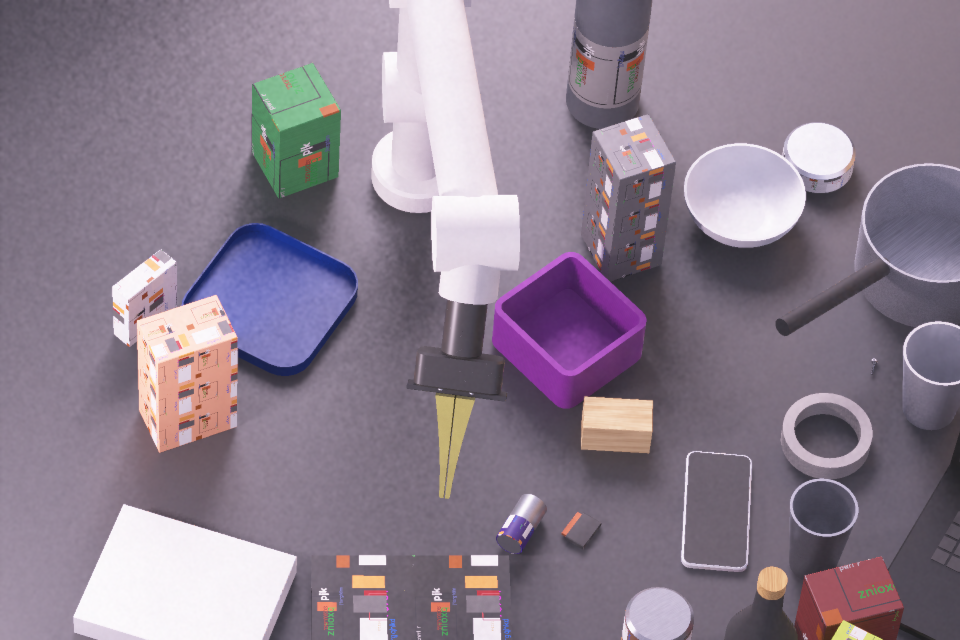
The can at (820, 156) appears at a camera distance of 16.9 feet.
From where the picture was taken, the spot at (262, 297) is about 16.5 feet away.
The 3D distance between the can at (820, 156) and the battery at (521, 524) comes to 2.1 feet.
Measured from the camera, the battery at (521, 524) is 15.9 feet away.
From the look of it, the bin at (568, 330) is 16.5 feet from the camera.
